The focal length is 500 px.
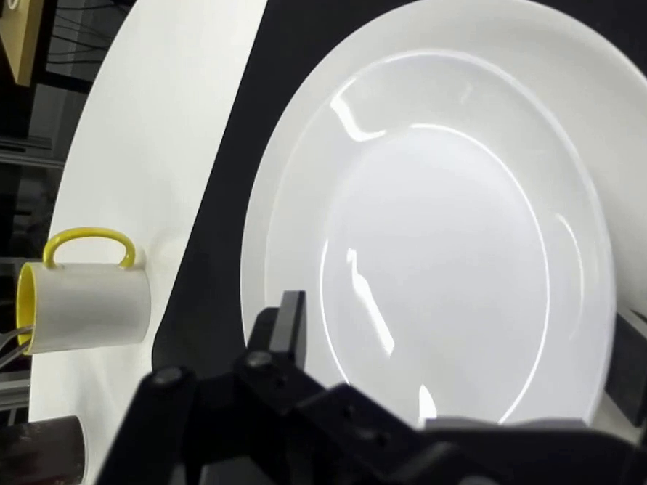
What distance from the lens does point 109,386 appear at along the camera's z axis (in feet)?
1.852

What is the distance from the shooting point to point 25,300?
1.559 feet

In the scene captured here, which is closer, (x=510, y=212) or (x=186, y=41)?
(x=510, y=212)

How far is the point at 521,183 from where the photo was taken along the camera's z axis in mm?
176

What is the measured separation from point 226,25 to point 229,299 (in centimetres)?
21.1

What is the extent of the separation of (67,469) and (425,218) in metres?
0.602

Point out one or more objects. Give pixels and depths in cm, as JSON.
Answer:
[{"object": "smaller white plate", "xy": [436, 234], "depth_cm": 20.8}]

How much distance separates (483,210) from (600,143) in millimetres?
48

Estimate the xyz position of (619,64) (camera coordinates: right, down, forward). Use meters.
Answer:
(0.089, -0.054, 0.146)

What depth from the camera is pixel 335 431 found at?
8.5 cm

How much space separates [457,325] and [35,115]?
14.201 ft

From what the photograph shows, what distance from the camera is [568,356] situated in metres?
0.156

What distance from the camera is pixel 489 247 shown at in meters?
0.188

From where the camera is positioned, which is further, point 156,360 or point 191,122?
point 156,360

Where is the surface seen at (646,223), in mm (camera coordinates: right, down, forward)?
(96, -6, 144)

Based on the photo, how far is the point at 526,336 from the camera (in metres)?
0.173

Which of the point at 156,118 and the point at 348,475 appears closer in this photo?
the point at 348,475

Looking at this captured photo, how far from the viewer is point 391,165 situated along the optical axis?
0.227 m
